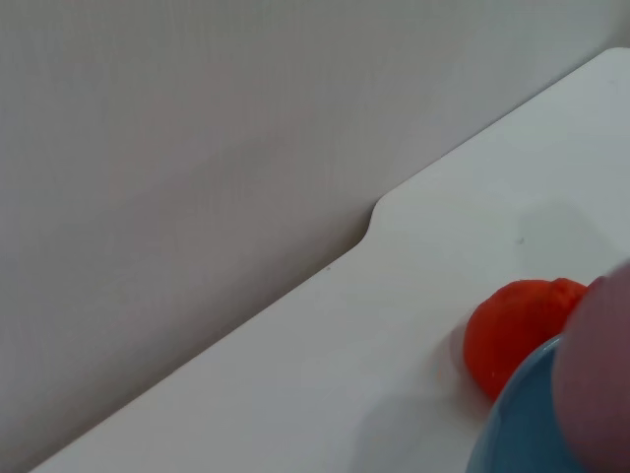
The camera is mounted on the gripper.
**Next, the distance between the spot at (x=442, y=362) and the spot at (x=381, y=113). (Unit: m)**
approximately 0.170m

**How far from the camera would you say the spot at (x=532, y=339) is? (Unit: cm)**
approximately 30.5cm

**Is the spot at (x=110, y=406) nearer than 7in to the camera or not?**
no

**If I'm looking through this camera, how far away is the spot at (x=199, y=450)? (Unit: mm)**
approximately 318mm

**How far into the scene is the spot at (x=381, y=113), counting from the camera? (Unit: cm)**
approximately 41.0cm

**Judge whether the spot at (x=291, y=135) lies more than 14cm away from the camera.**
yes

